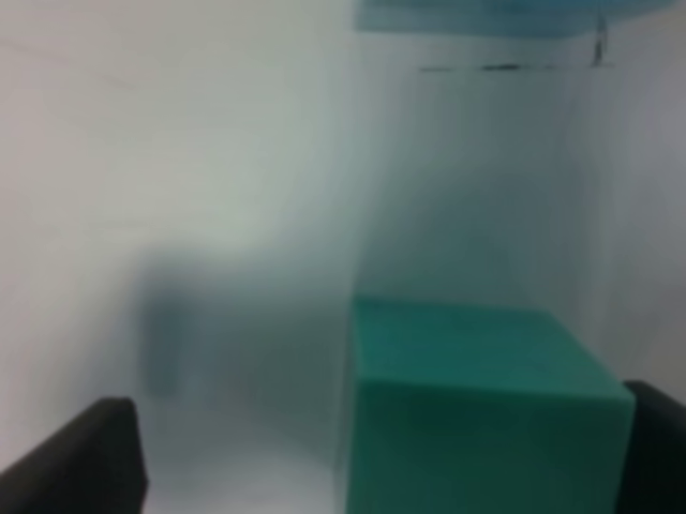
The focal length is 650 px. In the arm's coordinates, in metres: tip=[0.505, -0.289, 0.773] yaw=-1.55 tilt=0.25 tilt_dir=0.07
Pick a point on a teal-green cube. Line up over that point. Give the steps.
Teal-green cube: at (482, 419)
Where the gripper would land: (358, 420)
Error right in the picture ≈ 0.017 m
Error up in the picture ≈ 0.011 m
Picture right, in the arm's axes = (cos(yaw), sin(yaw)) = (cos(-1.55), sin(-1.55)) = (0.021, -1.000)
Picture up, in the arm's axes = (-sin(yaw), cos(yaw)) = (1.000, 0.021)
Move = error right · picture right + error up · picture up = 0.017 · (0.021, -1.000) + 0.011 · (1.000, 0.021) = (0.011, -0.017) m
Target = tip + move = (0.505, -0.289) + (0.011, -0.017) = (0.516, -0.306) m
Length of the move = √(0.011² + (-0.017)²) = 0.02025 m
Already lined up (within 0.02 m)? 0.02025 ≥ 0.02, so no
